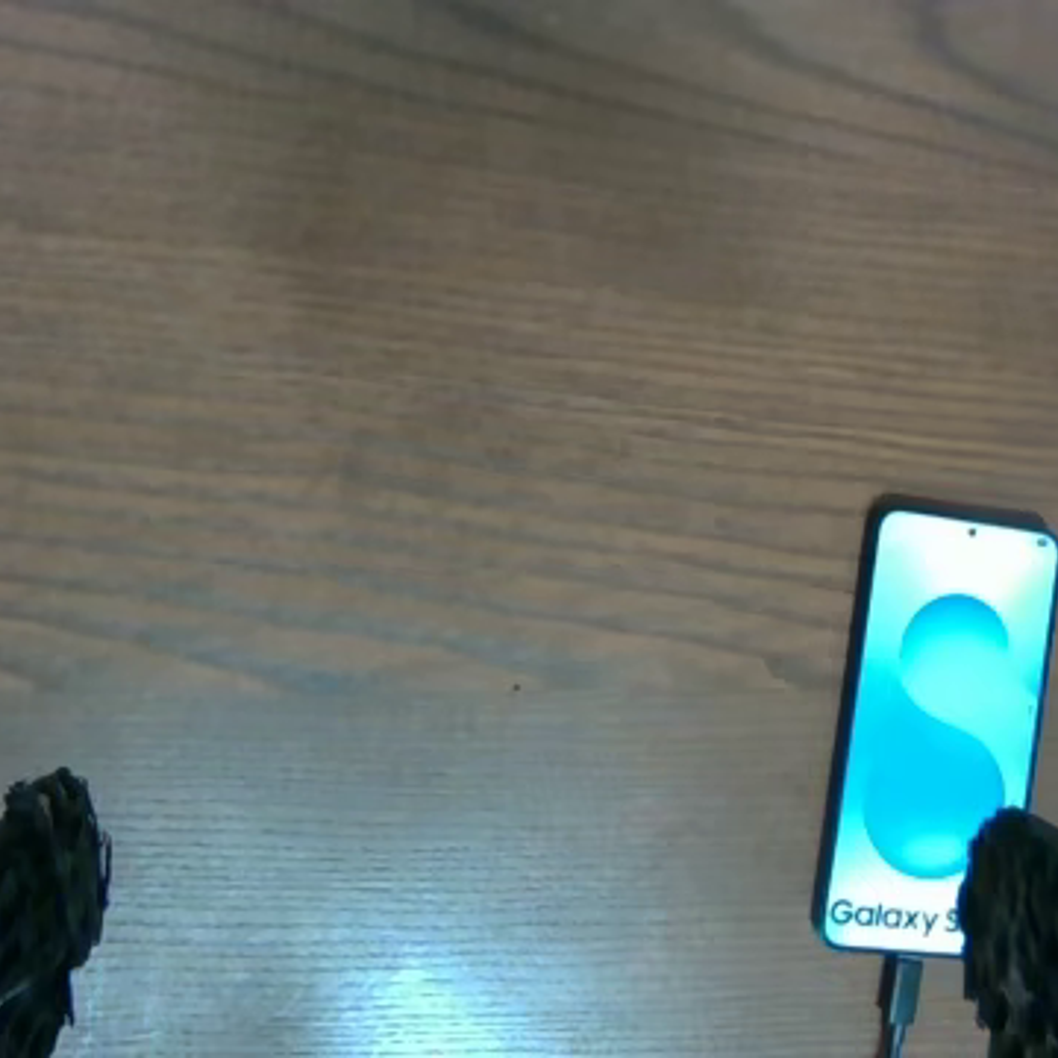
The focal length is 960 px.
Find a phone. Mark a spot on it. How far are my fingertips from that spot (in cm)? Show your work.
Where the fingertips would meet: at (523, 868), depth: about 9.5 cm
Phone: at (959, 562), depth: about 34.2 cm
Ahead = object depth - fingertip depth = 34.2 - 9.5 = 24.7 cm
Right of the fingertips: about 15.4 cm
Down from the fingertips: about -2.2 cm
Straight-line distance = sqrt(ahead^2 + right^2 + down^2) = sqrt(24.7^2 + 15.4^2 + (-2.2)^2) = 29.2 cm
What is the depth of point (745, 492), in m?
0.337
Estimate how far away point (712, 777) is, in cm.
33.5
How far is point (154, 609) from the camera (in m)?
0.301
